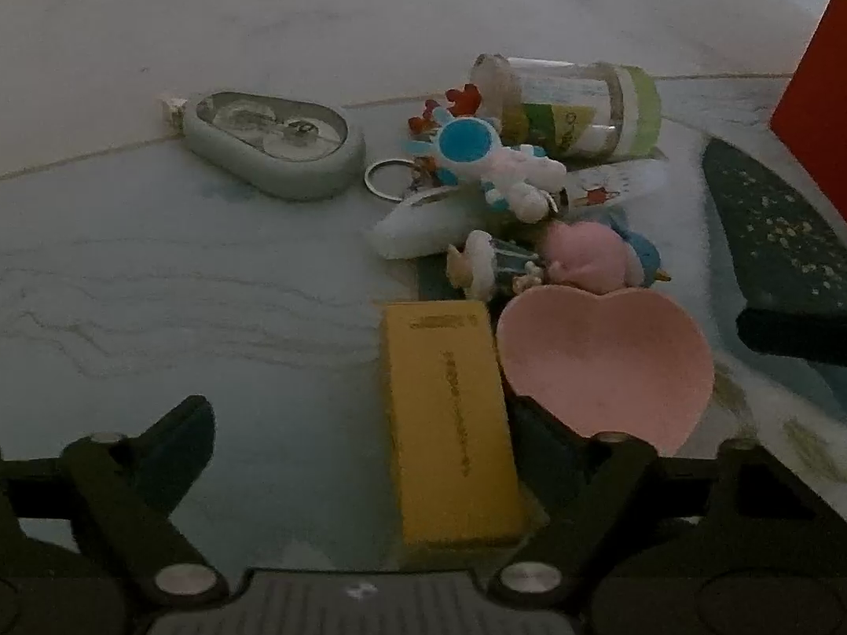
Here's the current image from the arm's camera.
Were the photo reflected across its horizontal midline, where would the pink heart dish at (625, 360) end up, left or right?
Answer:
right
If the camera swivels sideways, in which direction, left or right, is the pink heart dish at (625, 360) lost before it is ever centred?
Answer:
left
